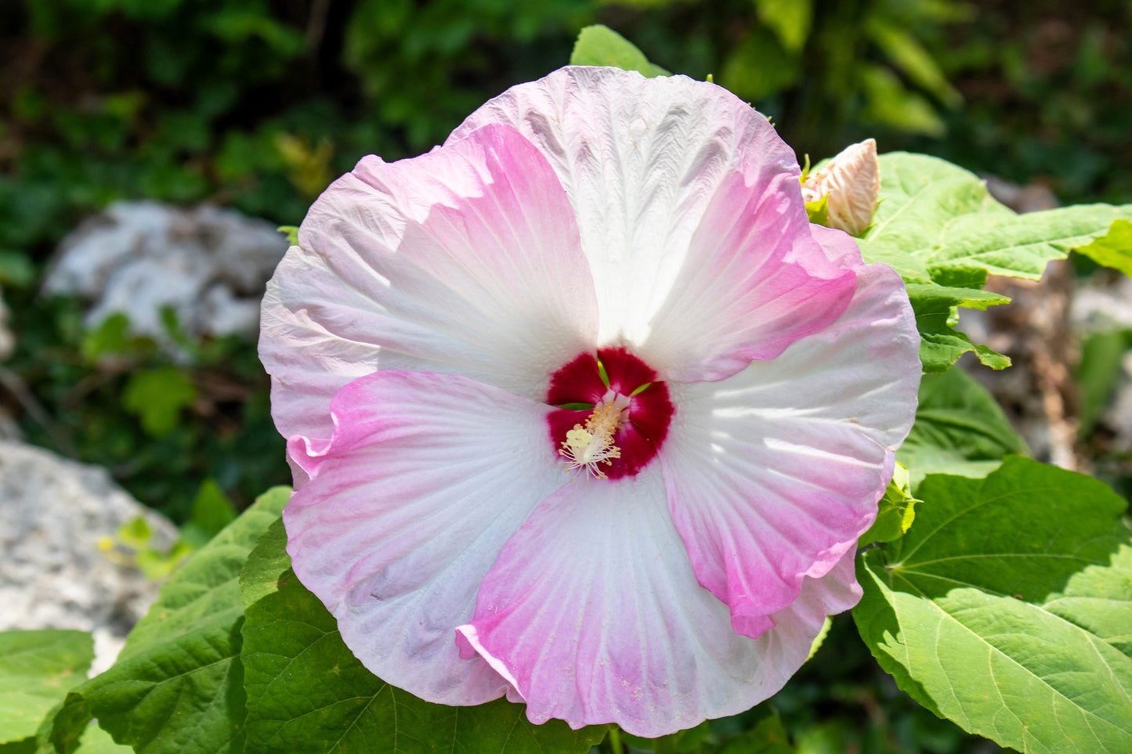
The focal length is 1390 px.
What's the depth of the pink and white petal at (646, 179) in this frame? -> Approx. 40.9 cm
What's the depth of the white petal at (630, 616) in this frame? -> Approx. 39.7 cm
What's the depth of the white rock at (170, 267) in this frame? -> Approx. 123.6 cm
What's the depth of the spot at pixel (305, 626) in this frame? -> Approx. 43.4 cm
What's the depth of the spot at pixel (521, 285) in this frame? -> Approx. 41.7 cm
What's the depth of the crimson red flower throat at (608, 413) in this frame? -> Approx. 43.7 cm
